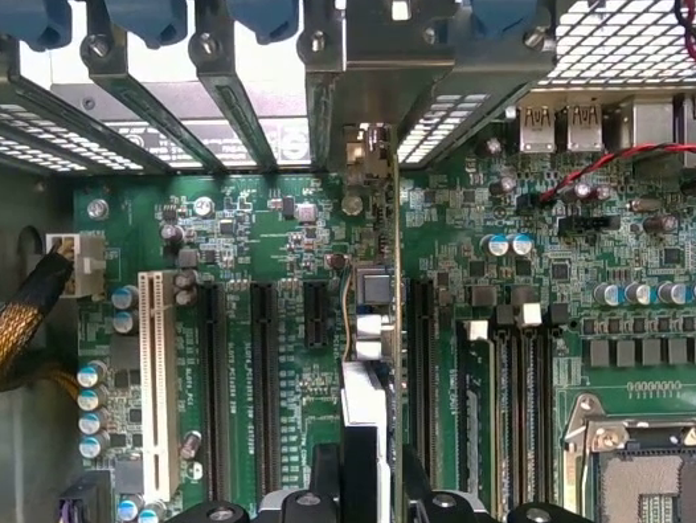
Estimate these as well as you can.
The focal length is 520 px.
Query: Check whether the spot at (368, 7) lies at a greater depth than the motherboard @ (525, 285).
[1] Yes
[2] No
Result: 2
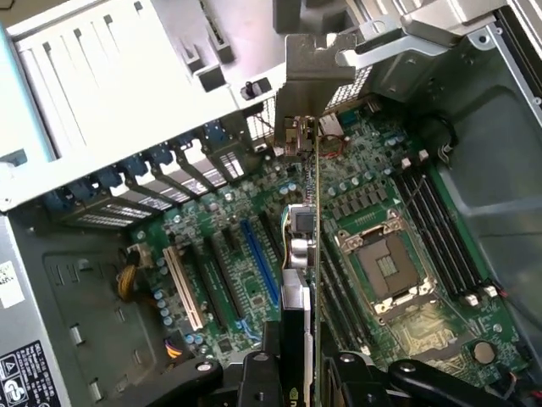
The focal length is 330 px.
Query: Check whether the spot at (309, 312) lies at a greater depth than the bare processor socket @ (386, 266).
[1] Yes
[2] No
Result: 2
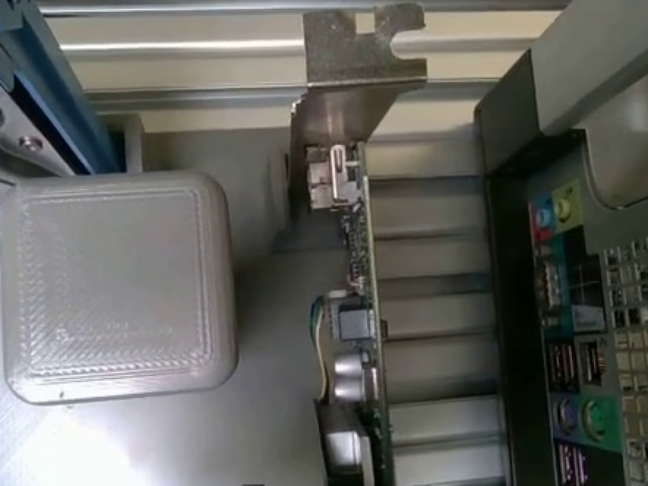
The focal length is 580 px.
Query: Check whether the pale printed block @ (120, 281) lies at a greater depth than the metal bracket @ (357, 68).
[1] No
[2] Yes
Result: 1
